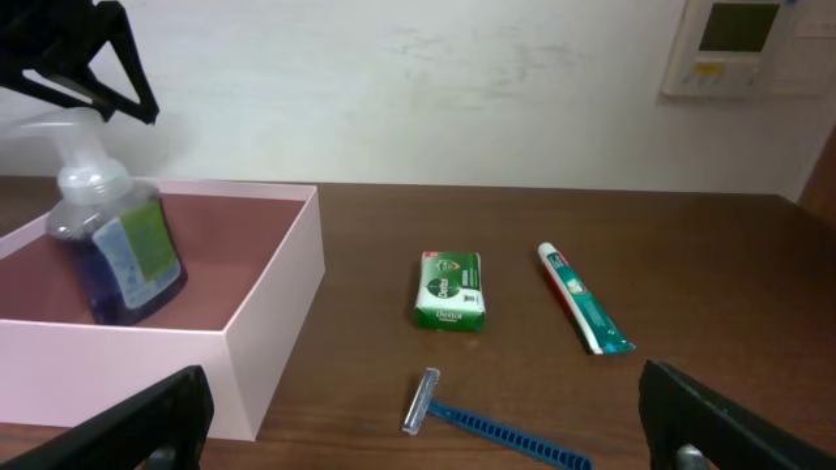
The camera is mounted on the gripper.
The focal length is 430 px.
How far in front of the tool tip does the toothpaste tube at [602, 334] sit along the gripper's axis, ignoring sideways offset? 8.0 inches
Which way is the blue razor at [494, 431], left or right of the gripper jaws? right
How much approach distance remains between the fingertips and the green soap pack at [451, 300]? 8.8 inches
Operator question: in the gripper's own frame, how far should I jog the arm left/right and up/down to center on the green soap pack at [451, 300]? right 1.1 inches, down 4.9 inches
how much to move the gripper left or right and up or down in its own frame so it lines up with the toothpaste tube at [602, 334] right 5.9 inches, down 5.7 inches
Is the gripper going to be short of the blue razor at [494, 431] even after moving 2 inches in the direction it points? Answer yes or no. yes
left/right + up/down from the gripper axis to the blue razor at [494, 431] right 2.0 inches, down 6.1 inches
